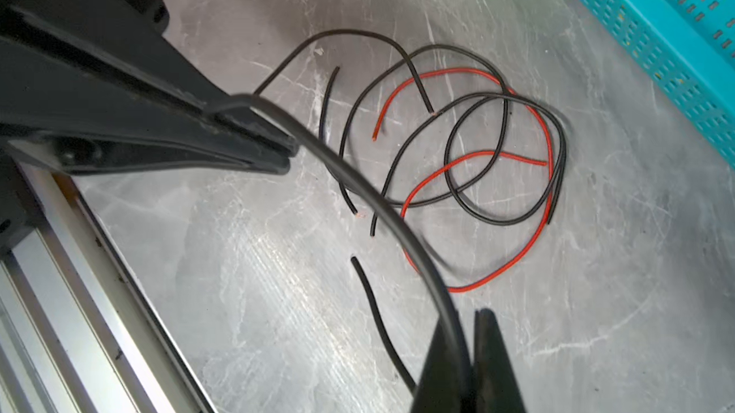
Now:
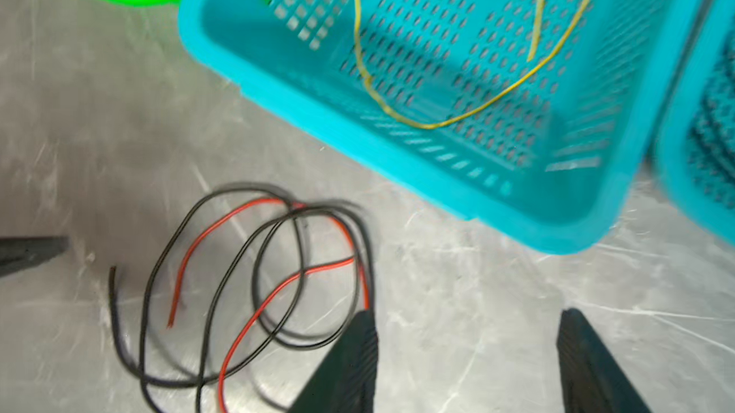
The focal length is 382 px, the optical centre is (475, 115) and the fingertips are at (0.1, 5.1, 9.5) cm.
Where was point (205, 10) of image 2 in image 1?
out of view
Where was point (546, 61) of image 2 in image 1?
out of view
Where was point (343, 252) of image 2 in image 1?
[538, 154]
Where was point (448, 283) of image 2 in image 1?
[631, 231]
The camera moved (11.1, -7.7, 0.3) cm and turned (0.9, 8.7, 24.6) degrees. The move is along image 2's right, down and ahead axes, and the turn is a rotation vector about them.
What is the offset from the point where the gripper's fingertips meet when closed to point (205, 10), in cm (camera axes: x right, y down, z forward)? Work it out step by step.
Same point in image 1: out of view, so can't triangulate
Depth by eye: about 22.1 cm
Right of the camera: about -15.7 cm
Down from the camera: about -5.7 cm
From the fingertips = (right, down, depth) - fingertips = (-15.7, -5.7, 22.1) - (0.1, 5.1, 9.5) = (-15.8, -10.8, 12.6) cm
Between the fingers? no
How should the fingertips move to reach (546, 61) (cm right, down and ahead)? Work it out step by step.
Same point in image 1: out of view, so can't triangulate
Depth by eye: about 30.9 cm
Right of the camera: about 5.7 cm
Down from the camera: about -4.0 cm
From the fingertips = (right, down, depth) - fingertips = (5.7, -4.0, 30.9) - (0.1, 5.1, 9.5) = (5.6, -9.1, 21.4) cm
Between the fingers? no
